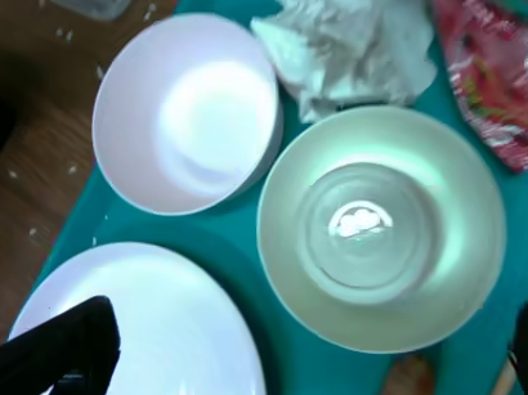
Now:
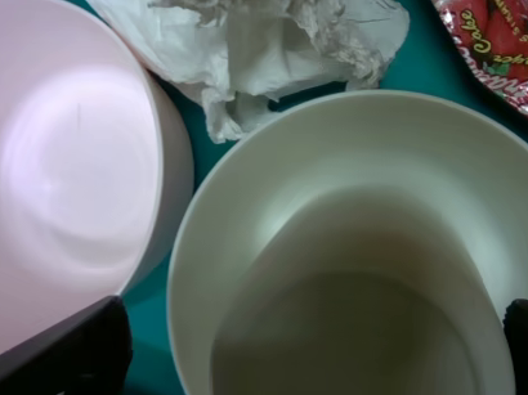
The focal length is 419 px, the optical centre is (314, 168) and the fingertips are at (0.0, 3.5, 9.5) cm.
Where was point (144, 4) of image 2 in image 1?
[284, 38]
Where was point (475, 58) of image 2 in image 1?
[469, 104]
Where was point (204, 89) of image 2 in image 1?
[302, 90]
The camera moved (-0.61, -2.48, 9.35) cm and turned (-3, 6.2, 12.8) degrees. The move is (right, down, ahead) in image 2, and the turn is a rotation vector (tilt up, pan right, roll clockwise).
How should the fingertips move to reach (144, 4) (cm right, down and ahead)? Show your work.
Same point in image 1: (284, 38)
Lens distortion: small
With the camera's turn undone = (284, 38) rotated by (3, -6.2, -12.8) degrees = (206, 27)
Parallax in x = 206 − 144 = 62 px
Pixels from centre = 206 − 314 = -108 px
Depth = (focal length × move right − pixels from centre × move ahead) ÷ parallax = (419 × (-0.61) − (-108) × 9.35) ÷ 62 = (-255.59 − (-1009.8)) ÷ 62 = 754.21 ÷ 62 = 12.2 cm
Right of the camera = (x − centre x) × depth ÷ focal length = (144 − 314) × 12.2 ÷ 419 = -4.9 cm
Down from the camera = (y − centre y) × depth ÷ focal length = (4 − 168) × 12.2 ÷ 419 = -4.8 cm
Offset = (right, down, depth) − fingertips = (-4.9, -4.8, 12.2) − (0.0, 3.5, 9.5) = (-4.9, -8.3, 2.7) cm
Between the fingers? no
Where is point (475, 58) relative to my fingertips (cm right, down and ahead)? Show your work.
Same point in image 1: (469, 104)
Lens distortion: small
With the camera's turn undone = (469, 104) rotated by (3, -6.2, -12.8) degrees = (401, 57)
Parallax in x = 401 − 475 = -74 px
Pixels from centre = 401 − 314 = 87 px
Depth = (focal length × move right − pixels from centre × move ahead) ÷ parallax = (419 × (-0.61) − 87 × 9.35) ÷ (-74) = (-255.59 − 813.45) ÷ (-74) = -1069.04 ÷ (-74) = 14.4 cm
Right of the camera = (x − centre x) × depth ÷ focal length = (475 − 314) × 14.4 ÷ 419 = 5.5 cm
Down from the camera = (y − centre y) × depth ÷ focal length = (58 − 168) × 14.4 ÷ 419 = -3.8 cm
Offset = (right, down, depth) − fingertips = (5.5, -3.8, 14.4) − (0.0, 3.5, 9.5) = (5.5, -7.3, 4.9) cm
Between the fingers? no
